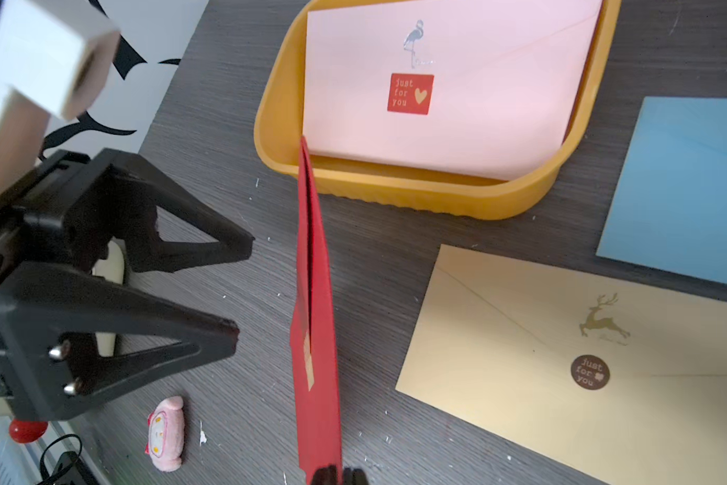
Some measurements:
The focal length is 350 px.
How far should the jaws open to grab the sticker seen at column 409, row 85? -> 33 mm
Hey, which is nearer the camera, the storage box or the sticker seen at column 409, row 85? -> The storage box
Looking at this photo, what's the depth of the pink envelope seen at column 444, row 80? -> 257 mm
